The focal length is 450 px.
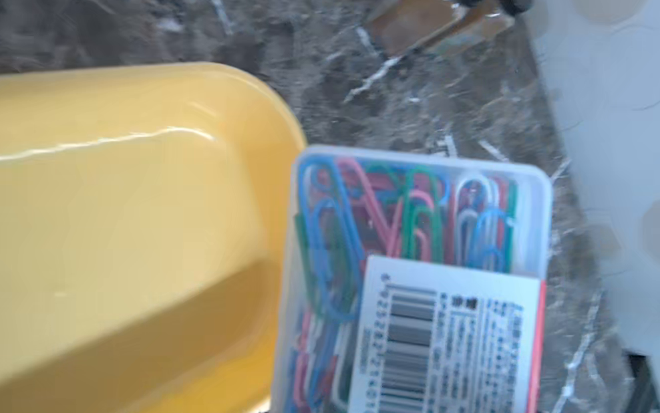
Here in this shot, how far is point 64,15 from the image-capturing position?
0.26 metres

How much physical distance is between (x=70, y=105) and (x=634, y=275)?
28.28 inches

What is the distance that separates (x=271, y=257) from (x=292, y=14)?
0.18 meters

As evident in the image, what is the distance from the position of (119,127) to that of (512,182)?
23.9cm

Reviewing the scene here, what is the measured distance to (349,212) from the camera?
0.08 meters

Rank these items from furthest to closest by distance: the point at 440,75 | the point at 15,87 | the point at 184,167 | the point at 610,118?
the point at 610,118 > the point at 440,75 > the point at 184,167 > the point at 15,87

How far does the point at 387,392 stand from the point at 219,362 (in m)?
0.22

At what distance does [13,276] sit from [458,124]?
1.213 ft

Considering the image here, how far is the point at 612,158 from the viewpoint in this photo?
1.940 feet

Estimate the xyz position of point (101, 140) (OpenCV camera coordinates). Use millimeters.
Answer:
(-120, -35, 260)

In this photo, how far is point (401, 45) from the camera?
0.38 metres

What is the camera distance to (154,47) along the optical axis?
28.7 cm

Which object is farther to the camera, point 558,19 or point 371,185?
point 558,19

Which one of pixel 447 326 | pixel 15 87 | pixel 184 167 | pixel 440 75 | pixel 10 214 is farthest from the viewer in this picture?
pixel 440 75

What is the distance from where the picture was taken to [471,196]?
78mm

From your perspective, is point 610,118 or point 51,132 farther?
point 610,118

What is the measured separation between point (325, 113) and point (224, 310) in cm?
15.6

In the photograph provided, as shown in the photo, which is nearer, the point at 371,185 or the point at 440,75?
the point at 371,185

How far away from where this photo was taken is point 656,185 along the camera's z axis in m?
0.56

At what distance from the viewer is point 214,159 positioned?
0.29 m

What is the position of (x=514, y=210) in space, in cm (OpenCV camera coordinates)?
(3.3, 0.1, 7.7)

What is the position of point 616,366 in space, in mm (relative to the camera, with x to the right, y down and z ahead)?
(401, 209, 588)

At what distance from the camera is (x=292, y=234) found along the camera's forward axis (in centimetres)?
8.4
